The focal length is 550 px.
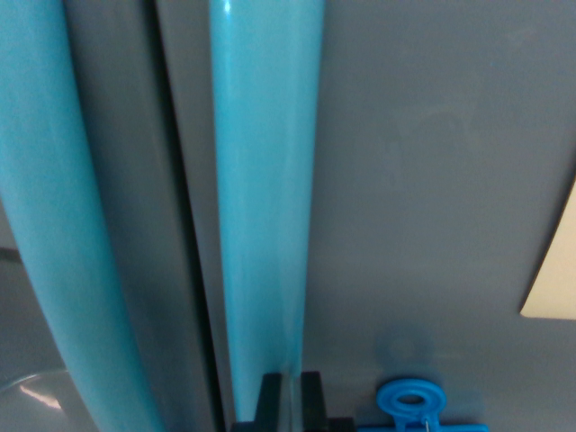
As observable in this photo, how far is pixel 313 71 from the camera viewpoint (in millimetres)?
125

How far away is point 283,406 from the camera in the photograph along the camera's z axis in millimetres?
137

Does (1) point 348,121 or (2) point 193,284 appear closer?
(1) point 348,121

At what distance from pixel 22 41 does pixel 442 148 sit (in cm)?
10.5

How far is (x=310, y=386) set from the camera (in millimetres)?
145

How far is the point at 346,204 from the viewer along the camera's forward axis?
0.161 metres

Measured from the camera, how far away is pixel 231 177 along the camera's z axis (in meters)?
0.132

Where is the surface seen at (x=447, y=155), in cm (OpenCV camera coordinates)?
(4.2, -1.8, 15.0)

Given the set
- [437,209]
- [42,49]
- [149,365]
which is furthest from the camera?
[149,365]

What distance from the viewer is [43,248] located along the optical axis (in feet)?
0.472

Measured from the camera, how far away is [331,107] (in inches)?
5.54

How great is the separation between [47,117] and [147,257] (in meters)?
0.057

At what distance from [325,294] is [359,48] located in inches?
3.36

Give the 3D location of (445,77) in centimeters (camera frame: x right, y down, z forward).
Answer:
(3.8, -3.6, 13.7)

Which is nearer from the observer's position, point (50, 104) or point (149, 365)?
point (50, 104)

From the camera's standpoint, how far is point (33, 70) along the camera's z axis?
0.125m

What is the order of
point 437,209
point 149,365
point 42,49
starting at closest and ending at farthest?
point 42,49
point 437,209
point 149,365

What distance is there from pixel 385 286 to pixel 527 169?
0.058 meters

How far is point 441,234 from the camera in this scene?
0.551 ft

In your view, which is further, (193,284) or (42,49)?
(193,284)

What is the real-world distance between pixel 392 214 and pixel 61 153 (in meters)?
0.092

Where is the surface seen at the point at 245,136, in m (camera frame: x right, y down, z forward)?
(-0.011, -0.020, 0.126)

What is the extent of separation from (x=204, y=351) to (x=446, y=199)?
0.343 feet
